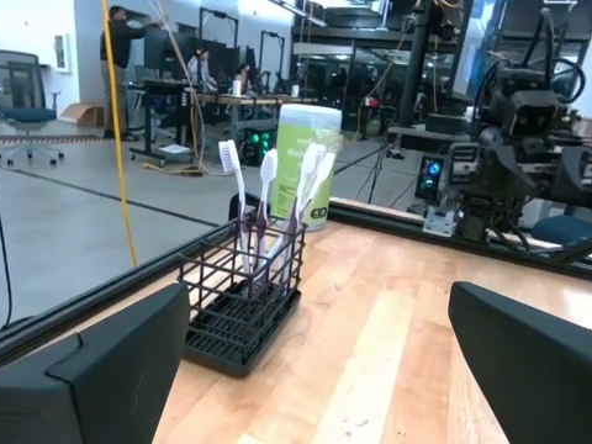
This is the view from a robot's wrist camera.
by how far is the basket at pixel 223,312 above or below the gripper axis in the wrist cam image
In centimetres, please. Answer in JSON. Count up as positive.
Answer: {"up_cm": -17.5}
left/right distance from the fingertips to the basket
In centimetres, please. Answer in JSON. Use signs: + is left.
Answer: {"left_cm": 7.1}
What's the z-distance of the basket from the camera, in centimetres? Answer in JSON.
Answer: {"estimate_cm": 42.3}
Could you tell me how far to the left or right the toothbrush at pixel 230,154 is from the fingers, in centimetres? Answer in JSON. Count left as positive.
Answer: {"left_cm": 6.0}
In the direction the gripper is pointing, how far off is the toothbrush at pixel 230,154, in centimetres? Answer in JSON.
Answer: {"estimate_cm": 28.4}
